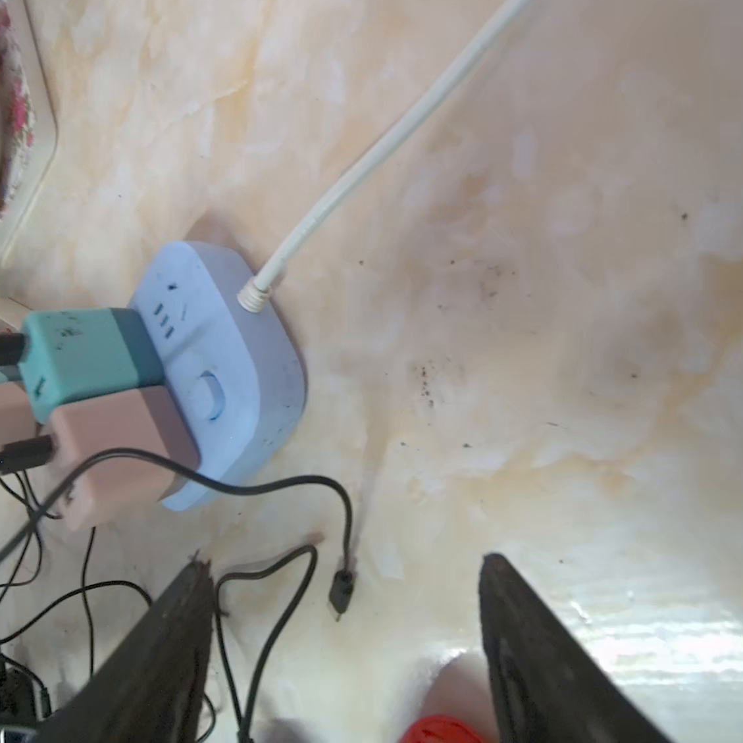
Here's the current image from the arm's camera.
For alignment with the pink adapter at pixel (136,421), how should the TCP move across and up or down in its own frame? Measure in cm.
8.6 cm left, 2.2 cm down

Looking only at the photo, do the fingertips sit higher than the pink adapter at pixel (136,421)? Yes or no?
no

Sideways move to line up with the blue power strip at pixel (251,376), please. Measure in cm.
3.8 cm left

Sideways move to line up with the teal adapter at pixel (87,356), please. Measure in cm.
10.7 cm left

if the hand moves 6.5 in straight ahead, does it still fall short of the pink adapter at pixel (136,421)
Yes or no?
no

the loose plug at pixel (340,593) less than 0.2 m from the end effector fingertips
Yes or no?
yes

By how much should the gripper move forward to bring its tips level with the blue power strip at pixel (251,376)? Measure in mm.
83 mm

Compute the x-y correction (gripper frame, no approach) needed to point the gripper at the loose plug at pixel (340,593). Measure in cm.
0.3 cm left, 8.1 cm down

